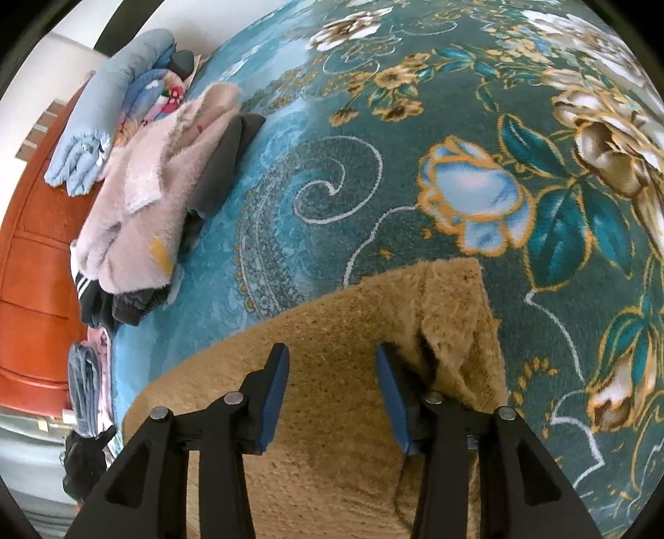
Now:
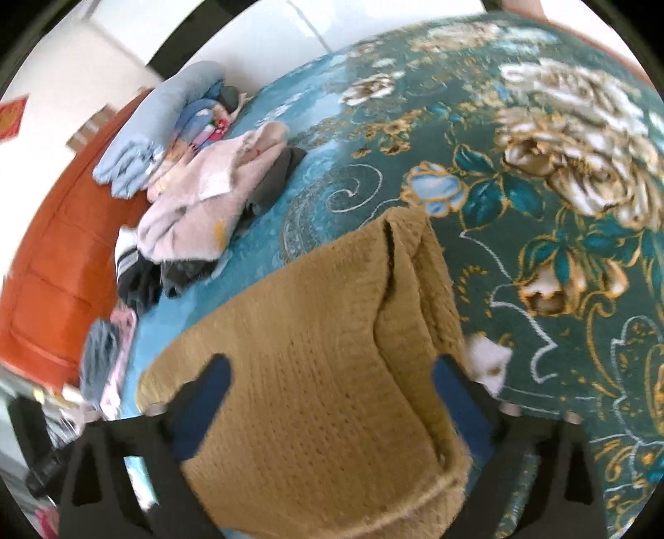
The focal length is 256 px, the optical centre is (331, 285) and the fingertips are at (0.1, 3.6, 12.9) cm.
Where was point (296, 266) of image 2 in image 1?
[260, 340]
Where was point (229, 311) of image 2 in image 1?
[186, 384]
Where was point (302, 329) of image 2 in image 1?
[285, 458]
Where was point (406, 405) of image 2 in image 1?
out of view
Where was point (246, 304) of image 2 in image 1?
[203, 384]
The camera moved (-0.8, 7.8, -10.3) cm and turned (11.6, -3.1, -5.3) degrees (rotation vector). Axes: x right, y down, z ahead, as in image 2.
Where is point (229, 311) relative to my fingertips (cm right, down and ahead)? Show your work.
Same point in image 1: (186, 384)
Lens distortion: too large to triangulate
Depth ~ 26.9 cm
Right of the camera ~ -11.4 cm
Down from the camera ~ 2.9 cm
From the fingertips = (right, down, depth) - fingertips = (-11.4, 2.9, 26.9) - (0.1, 3.6, 12.9) = (-11.5, -0.7, 14.0) cm
If I closed now, would that point be between the fingertips? no
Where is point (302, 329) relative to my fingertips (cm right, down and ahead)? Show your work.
Same point in image 1: (285, 458)
Lens distortion: too large to triangulate
Depth ~ 20.1 cm
Right of the camera = (x - centre x) * depth / focal length = (302 - 331) * 20.1 / 256 = -2.3 cm
Down from the camera = (y - centre y) * depth / focal length = (329 - 285) * 20.1 / 256 = 3.5 cm
From the fingertips = (right, down, depth) - fingertips = (-2.3, 3.5, 20.1) - (0.1, 3.6, 12.9) = (-2.4, -0.1, 7.2) cm
If I closed now, would that point be between the fingertips? no
